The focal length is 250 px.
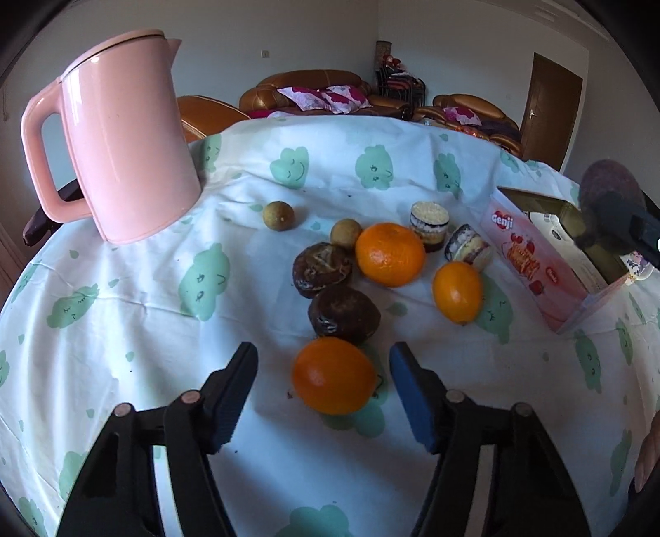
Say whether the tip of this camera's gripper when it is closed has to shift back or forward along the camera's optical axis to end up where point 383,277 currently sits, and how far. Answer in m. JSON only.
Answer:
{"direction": "forward", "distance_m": 0.024}

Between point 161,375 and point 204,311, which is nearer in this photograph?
point 161,375

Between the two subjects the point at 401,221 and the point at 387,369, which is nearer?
the point at 387,369

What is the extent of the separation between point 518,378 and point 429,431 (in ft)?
0.355

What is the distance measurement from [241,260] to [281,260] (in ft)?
0.097

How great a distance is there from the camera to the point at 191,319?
0.145 m

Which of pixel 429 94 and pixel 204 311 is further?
pixel 429 94

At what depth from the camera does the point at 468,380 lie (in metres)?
0.120

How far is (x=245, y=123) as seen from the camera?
0.887 ft

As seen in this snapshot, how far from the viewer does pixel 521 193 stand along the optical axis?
0.676ft

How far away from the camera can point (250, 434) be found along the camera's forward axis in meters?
0.102

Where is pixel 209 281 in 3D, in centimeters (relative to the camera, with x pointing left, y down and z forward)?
(7.8, -0.1, 16.3)

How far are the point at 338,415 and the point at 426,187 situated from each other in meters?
0.247

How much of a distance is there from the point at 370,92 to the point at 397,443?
3943mm

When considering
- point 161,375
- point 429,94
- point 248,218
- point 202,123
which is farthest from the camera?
point 429,94

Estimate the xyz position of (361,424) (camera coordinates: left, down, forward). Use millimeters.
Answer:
(-19, 69, 109)

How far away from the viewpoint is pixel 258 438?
101mm

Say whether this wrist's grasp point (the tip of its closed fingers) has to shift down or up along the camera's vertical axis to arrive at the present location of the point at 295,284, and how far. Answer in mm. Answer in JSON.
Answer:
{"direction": "up", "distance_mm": 33}

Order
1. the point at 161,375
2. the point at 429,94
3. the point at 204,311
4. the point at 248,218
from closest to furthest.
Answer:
the point at 161,375 → the point at 204,311 → the point at 248,218 → the point at 429,94

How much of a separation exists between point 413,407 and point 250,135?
12.23 inches

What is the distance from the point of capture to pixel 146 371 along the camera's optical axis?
0.118 m

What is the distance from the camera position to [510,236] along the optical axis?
18.5 cm

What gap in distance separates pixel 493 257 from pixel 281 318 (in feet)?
0.620

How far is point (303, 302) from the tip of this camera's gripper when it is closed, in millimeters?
39

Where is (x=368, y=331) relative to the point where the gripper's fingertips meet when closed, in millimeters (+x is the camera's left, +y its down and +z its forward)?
(-24, -10, -3)

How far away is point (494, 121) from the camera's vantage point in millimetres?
2307

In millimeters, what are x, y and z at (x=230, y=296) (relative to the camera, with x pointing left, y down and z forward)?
(59, 9, 155)
